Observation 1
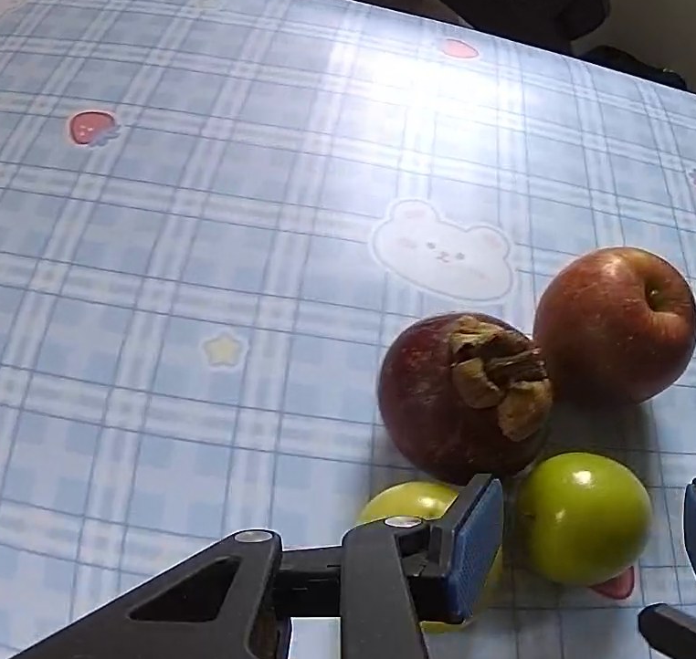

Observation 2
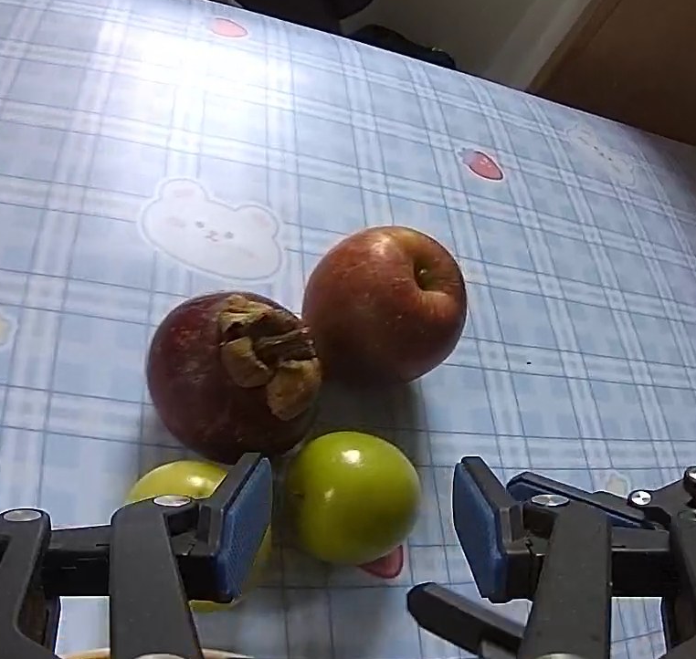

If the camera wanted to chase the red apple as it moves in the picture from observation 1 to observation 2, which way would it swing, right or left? Left
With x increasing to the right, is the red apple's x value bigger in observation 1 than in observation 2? Yes
